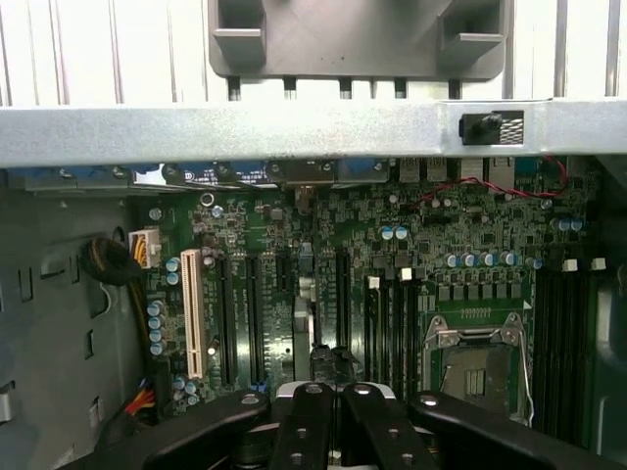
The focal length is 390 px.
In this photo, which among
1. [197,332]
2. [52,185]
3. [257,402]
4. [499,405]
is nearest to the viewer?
[257,402]

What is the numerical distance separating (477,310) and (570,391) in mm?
96

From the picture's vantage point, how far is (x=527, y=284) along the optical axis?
275 millimetres

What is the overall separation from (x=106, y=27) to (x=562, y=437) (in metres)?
0.443

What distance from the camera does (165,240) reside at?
0.261 metres

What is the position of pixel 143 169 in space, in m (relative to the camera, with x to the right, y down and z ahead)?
(-0.063, -0.026, 0.143)

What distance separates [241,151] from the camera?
11.0 centimetres

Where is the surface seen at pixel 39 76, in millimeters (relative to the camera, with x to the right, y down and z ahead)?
(-189, -113, 264)

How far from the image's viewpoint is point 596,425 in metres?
0.283

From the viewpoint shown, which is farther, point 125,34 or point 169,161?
point 125,34

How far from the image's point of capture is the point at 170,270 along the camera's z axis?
0.841 feet

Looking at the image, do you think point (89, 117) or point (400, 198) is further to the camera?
point (400, 198)

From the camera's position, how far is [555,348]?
0.277 m

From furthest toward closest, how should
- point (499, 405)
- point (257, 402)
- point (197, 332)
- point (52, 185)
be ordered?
point (499, 405) → point (197, 332) → point (52, 185) → point (257, 402)

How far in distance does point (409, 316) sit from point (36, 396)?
216mm

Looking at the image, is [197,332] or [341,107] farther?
[197,332]

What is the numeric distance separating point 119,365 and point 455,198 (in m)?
0.245

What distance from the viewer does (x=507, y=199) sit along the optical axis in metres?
0.258

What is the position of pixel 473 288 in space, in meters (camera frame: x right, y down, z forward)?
(0.112, 0.034, 0.267)

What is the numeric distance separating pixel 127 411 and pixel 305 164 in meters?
0.182

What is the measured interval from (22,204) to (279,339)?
172 millimetres

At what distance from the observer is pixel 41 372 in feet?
0.553

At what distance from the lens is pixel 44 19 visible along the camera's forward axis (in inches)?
10.28
